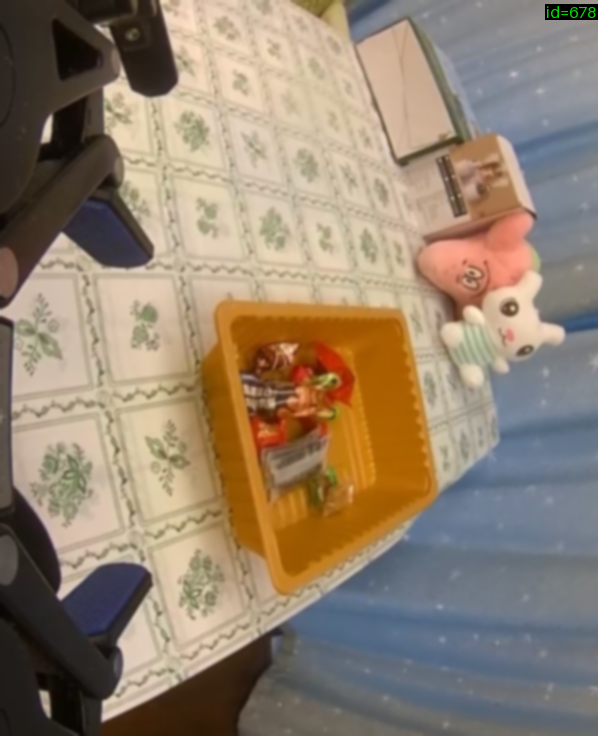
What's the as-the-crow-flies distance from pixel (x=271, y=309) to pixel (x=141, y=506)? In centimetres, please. around 17.6 cm
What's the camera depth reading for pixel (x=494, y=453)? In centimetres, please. around 94.2 cm
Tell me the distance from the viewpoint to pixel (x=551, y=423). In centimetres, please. around 84.3 cm
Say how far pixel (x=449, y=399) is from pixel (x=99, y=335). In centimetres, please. around 55.4 cm
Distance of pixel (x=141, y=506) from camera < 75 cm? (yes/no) yes
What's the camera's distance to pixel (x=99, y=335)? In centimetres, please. around 32.8 cm
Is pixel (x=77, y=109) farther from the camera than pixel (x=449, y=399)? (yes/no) no
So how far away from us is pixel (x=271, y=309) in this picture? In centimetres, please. around 37.7 cm
